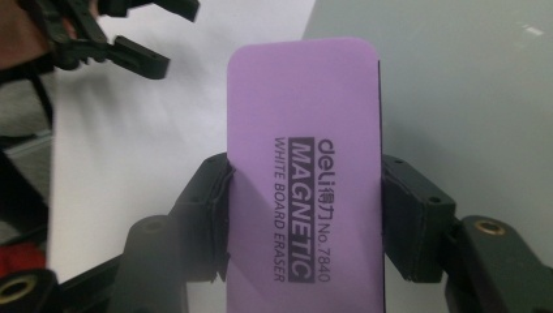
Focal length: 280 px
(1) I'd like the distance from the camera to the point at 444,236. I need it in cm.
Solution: Roughly 6.9 centimetres from the viewpoint.
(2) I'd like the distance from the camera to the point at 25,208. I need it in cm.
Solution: Roughly 55.2 centimetres from the viewpoint.
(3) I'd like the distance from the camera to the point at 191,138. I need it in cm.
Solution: Roughly 25.2 centimetres from the viewpoint.
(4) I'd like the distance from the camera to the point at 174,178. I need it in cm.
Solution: Roughly 22.9 centimetres from the viewpoint.
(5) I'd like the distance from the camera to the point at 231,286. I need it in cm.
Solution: Roughly 9.0 centimetres from the viewpoint.
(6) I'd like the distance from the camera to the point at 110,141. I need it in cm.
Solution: Roughly 25.6 centimetres from the viewpoint.
